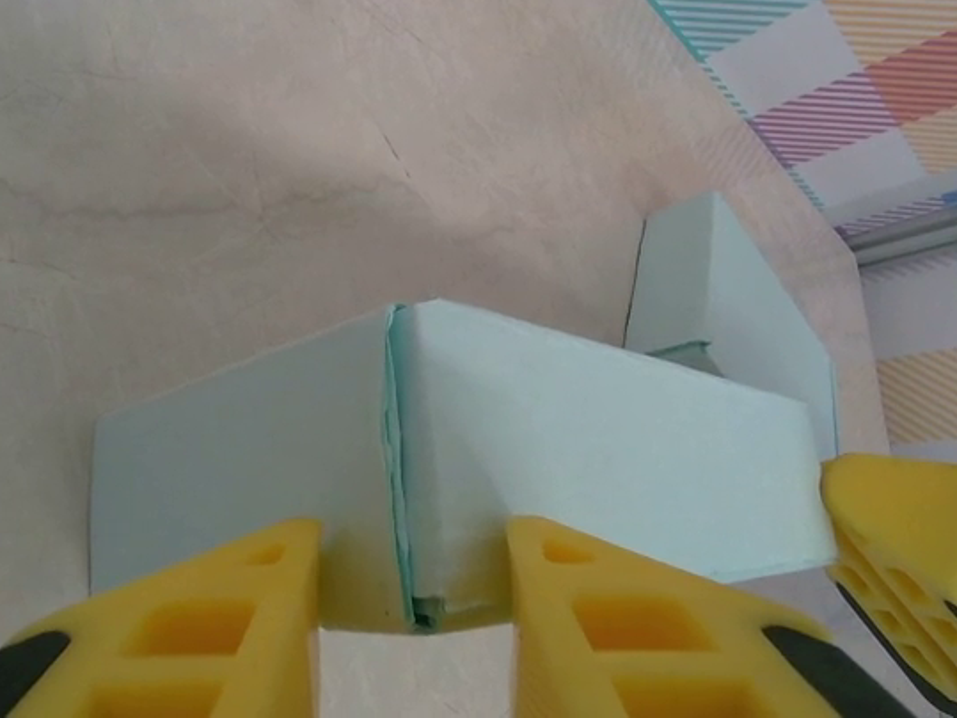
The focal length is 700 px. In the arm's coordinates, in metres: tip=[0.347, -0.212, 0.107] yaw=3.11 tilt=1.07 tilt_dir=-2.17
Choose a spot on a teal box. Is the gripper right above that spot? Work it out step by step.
Teal box: pixel (711, 308)
Where the gripper would land: (409, 557)
Gap right in the picture ≈ 0.234 m
Gap up in the picture ≈ 0.106 m
Picture right, in the arm's axes = (cos(yaw), sin(yaw)) = (cos(3.11), sin(3.11)) = (-1.000, 0.032)
Picture up, in the arm's axes = (-sin(yaw), cos(yaw)) = (-0.032, -1.000)
Move = gap right × picture right + gap up × picture up = 0.234 × (-1.000, 0.032) + 0.106 × (-0.032, -1.000) = (-0.237, -0.099) m
New position = tip + move = (0.347, -0.212) + (-0.237, -0.099) = (0.110, -0.311) m
Length of the move = √((-0.237)² + (-0.099)²) = 0.257 m
Lined up (within 0.02 m)? 0.257 ≥ 0.02, so no
